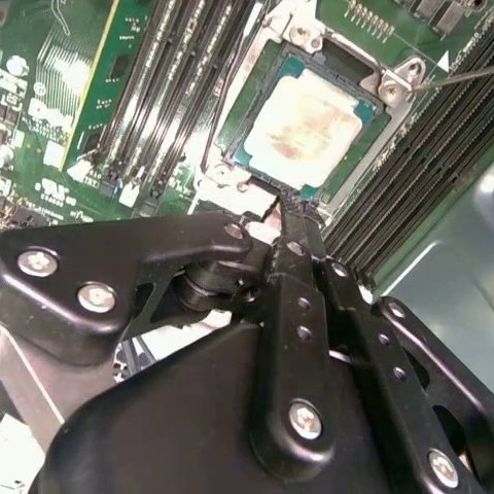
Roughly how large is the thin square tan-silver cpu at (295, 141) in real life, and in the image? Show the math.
True size ≈ 4.8 cm
Edge pixels: (273, 177), (332, 84)
Apparent size = √((332 − 273)² + (177 − 84)²) = 110 px
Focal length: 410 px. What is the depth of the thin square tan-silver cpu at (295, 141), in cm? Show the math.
Distance = focal length × true size ÷ apparent size = 410 × 4.8 ÷ 110 = 17.9 cm
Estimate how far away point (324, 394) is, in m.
0.069
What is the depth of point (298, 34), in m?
0.163
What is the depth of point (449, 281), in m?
0.197
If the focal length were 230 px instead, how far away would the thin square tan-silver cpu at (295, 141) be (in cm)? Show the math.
Distance = focal length × true size ÷ apparent size = 230 × 4.8 ÷ 110 = 10.0 cm
